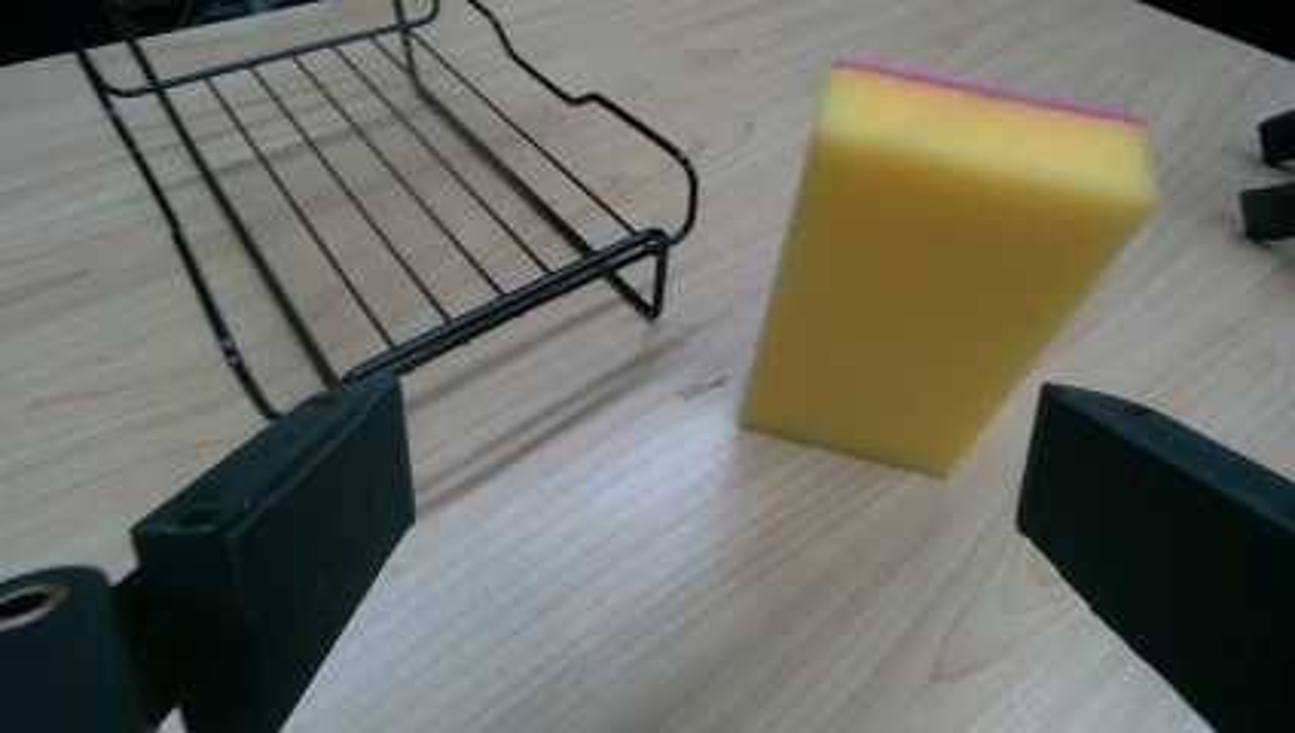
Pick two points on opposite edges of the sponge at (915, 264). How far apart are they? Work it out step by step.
True size ≈ 6.7 cm
Edge pixels: (789, 232), (1076, 307)
Size in pixels = √((1076 - 789)² + (307 - 232)²) = 297 px
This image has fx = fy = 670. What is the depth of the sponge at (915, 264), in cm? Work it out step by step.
Distance = focal length · true size / size in pixels = 670 · 6.7 / 297 = 15.1 cm
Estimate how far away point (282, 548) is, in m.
0.06
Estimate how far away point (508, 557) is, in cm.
18.8
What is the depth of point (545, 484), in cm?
20.3
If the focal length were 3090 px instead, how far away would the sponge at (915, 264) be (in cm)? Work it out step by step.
Distance = focal length · true size / size in pixels = 3090 · 6.7 / 297 = 69.7 cm
